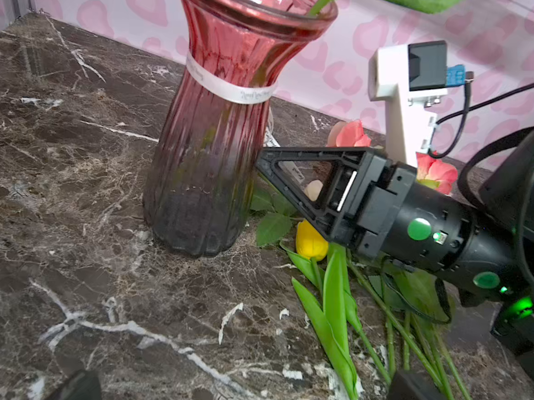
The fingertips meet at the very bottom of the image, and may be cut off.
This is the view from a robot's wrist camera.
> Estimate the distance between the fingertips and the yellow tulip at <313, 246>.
23.7 cm.
